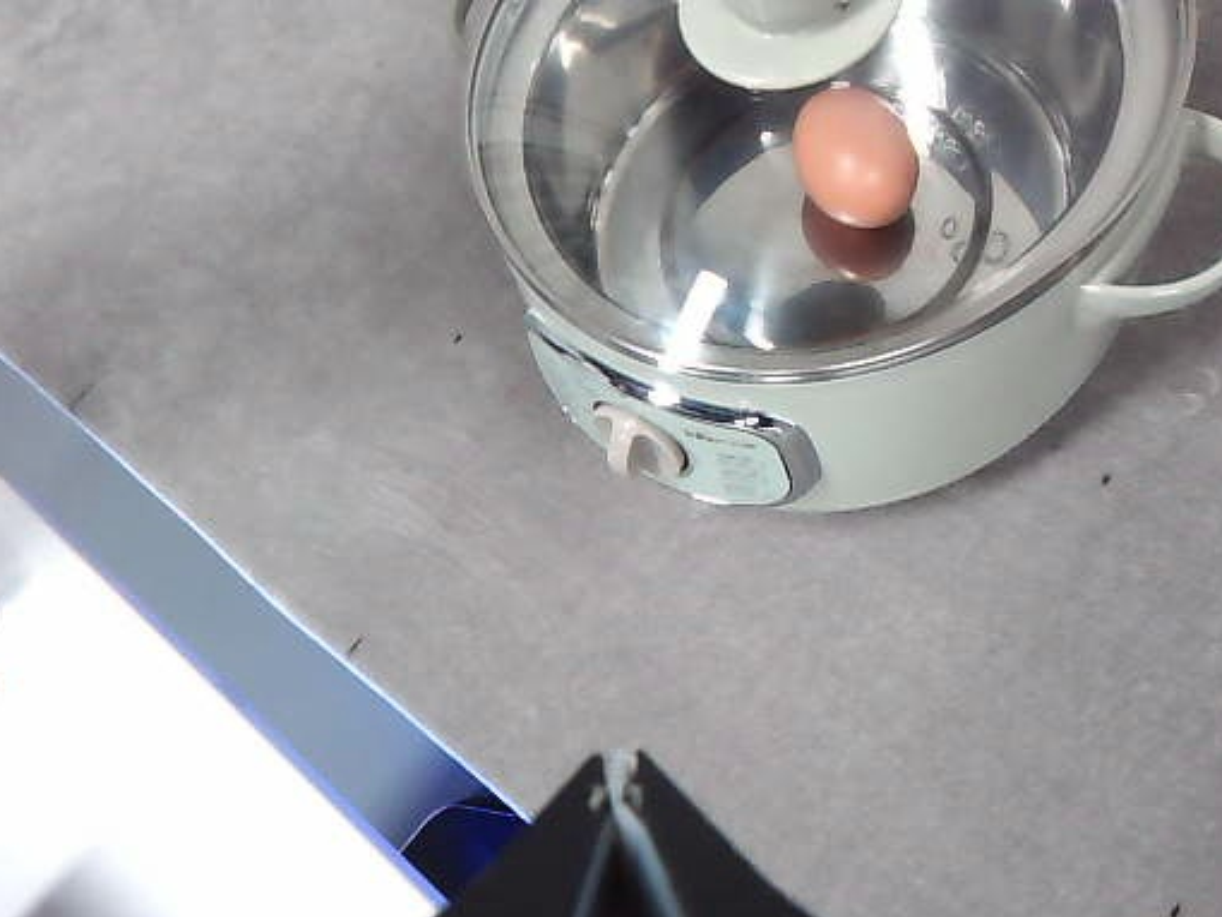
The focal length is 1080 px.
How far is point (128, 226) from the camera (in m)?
0.60
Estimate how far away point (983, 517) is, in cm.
44.6
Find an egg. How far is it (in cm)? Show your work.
Position in the image: (858, 166)
Edge pixels: (802, 185), (905, 133)
Size in pixels = √((905 − 802)² + (185 − 133)²) = 115 px
Real size ≈ 4.3 cm
Depth = focal length × real size / size in pixels = 1080 × 4.3 / 115 = 40.4 cm
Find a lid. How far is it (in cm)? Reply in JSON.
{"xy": [639, 190], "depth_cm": 48.0}
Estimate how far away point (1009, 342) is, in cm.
34.0
